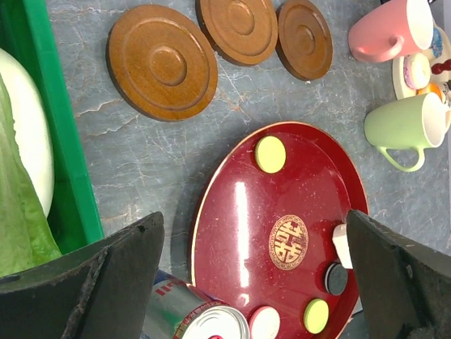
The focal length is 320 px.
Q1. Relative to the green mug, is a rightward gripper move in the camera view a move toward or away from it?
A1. Toward.

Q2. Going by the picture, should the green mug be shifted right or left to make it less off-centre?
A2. Left.

